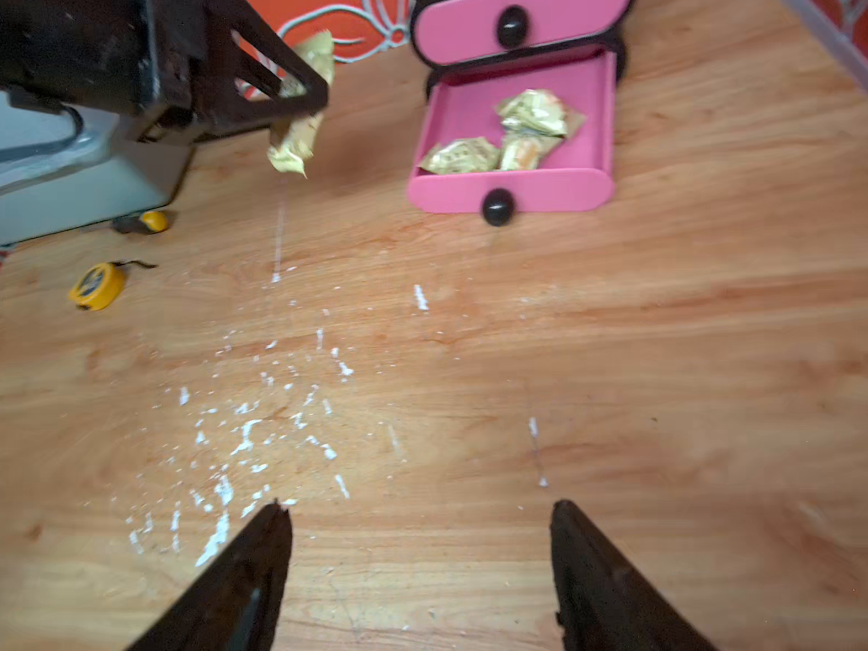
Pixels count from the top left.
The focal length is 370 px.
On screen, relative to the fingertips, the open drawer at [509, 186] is higher.
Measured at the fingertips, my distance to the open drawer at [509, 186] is 285 mm.
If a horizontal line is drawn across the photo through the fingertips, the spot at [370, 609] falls below it.
